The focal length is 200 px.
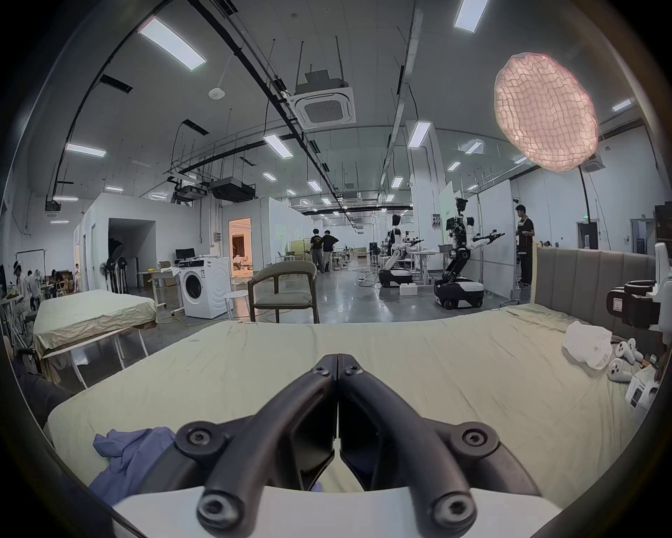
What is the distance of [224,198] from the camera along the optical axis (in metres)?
6.33

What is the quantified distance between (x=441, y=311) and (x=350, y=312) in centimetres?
125.7

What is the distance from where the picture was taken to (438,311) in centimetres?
234.5

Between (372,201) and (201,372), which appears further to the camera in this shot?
(372,201)

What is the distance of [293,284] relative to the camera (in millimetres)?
5244

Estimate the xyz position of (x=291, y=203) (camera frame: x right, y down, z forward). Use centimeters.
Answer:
(-194.8, -285.9, 817.8)

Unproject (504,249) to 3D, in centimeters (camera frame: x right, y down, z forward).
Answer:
(249.1, -29.1, 224.9)

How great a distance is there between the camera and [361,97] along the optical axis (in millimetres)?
4037

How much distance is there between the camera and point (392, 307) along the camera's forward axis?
2.78 metres

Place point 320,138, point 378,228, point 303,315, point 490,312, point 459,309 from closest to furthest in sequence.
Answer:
point 490,312, point 459,309, point 303,315, point 320,138, point 378,228

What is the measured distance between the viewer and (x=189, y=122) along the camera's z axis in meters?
3.81

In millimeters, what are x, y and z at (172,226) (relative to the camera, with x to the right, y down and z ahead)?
(-5921, -1573, 5484)

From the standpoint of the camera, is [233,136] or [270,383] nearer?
[270,383]

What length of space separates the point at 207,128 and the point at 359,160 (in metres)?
5.89

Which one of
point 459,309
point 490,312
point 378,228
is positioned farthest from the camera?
point 378,228

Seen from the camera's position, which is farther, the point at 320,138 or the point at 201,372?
the point at 320,138

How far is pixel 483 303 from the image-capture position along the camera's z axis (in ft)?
7.81

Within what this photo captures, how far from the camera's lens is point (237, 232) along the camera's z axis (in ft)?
24.14

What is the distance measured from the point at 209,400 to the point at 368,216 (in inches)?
308.58

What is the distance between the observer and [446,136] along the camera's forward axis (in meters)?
5.26

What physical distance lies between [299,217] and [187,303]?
20.025 ft

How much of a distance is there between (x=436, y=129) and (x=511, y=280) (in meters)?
5.93

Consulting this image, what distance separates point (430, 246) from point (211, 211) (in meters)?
7.98
